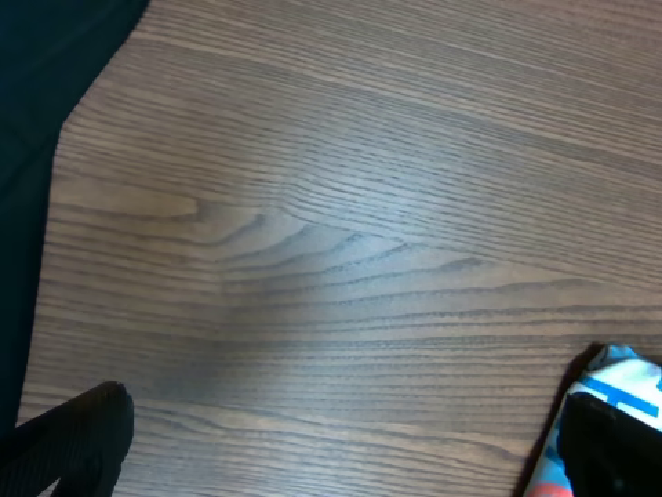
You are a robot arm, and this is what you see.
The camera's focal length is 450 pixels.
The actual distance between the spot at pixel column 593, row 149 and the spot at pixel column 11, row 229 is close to 372mm.
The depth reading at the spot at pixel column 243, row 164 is 275mm.
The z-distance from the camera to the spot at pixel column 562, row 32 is 302mm.
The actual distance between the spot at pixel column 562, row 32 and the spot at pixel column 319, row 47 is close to 170mm.
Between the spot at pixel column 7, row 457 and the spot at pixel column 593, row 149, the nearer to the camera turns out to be the spot at pixel column 7, row 457.
